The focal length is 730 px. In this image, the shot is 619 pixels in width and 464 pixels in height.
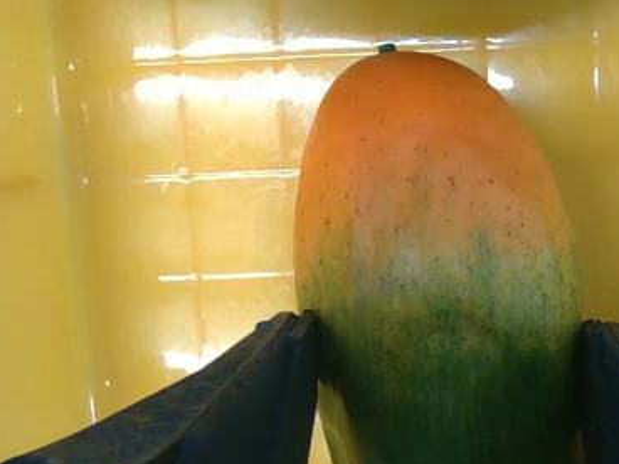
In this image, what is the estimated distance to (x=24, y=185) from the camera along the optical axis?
185 mm

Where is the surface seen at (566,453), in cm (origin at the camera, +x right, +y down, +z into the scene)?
(4.7, 4.1, 12.9)

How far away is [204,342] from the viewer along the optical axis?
7.85 inches

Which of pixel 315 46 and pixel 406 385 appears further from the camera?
pixel 315 46

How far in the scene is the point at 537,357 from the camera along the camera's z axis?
0.123 meters

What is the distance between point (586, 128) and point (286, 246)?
0.080 m

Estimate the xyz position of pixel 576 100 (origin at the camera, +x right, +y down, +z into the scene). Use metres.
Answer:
(0.064, -0.032, 0.167)

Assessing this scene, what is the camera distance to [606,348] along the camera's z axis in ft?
0.380

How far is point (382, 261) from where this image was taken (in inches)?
4.97

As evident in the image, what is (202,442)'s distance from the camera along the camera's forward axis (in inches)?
3.40

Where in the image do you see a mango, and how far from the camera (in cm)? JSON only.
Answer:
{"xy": [436, 226], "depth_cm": 12.4}

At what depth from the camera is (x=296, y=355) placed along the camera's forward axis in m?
0.129

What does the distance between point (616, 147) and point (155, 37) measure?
0.380 ft

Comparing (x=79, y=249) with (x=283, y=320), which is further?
(x=79, y=249)

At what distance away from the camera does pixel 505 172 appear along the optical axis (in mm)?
127

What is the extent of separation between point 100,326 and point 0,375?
3.2 cm

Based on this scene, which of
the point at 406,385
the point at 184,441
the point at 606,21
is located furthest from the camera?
the point at 606,21

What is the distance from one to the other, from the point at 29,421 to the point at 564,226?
130 millimetres
